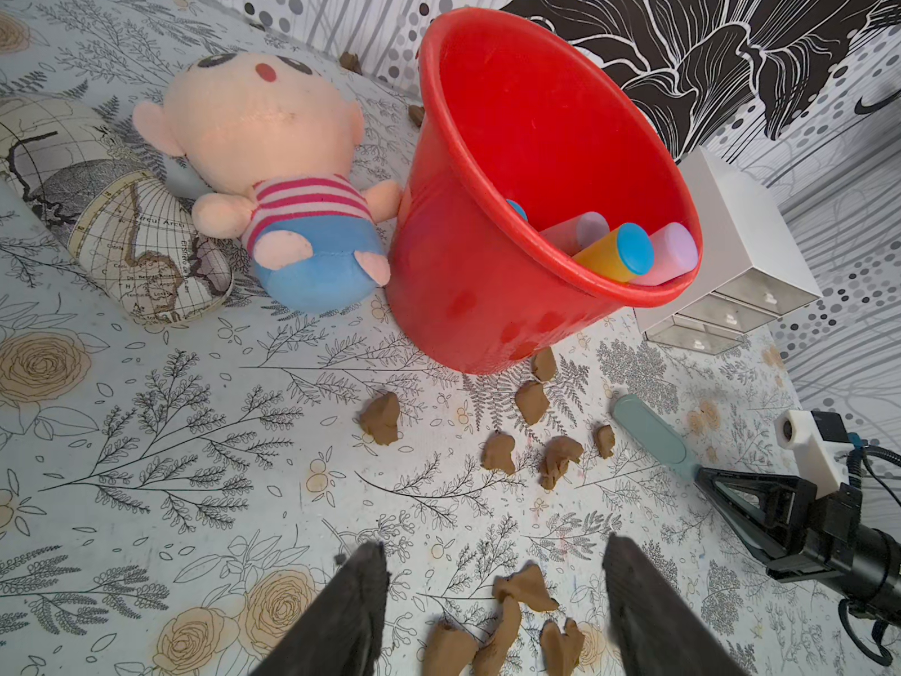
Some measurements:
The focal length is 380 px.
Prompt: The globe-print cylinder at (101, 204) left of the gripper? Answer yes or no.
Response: Yes

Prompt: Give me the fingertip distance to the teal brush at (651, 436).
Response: Approx. 0.375 meters

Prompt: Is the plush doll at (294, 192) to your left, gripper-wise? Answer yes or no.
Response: Yes

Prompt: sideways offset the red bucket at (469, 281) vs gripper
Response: Left by 0.012 meters

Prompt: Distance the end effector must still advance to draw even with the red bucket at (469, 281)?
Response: Approx. 0.148 meters

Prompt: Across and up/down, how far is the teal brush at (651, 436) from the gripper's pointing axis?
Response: Right by 0.179 meters, then down by 0.192 meters

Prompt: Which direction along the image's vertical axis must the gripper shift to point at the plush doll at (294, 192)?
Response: Up

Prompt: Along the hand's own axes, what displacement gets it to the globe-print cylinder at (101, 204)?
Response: Left by 0.224 meters, then up by 0.055 meters, then forward by 0.166 meters

